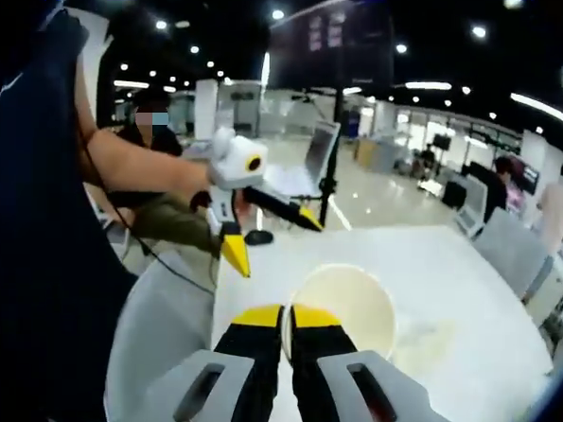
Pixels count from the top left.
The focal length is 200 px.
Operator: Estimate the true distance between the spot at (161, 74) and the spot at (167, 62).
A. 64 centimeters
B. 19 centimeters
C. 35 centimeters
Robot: A
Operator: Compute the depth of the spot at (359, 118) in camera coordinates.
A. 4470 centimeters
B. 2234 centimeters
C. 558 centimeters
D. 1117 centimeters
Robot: C
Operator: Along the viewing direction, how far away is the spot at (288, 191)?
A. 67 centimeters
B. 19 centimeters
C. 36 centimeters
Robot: A
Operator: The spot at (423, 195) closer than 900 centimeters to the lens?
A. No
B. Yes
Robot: B
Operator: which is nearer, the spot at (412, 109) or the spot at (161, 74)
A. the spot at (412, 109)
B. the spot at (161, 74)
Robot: B
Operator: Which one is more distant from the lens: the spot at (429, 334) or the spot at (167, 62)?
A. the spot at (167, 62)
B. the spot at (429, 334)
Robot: A
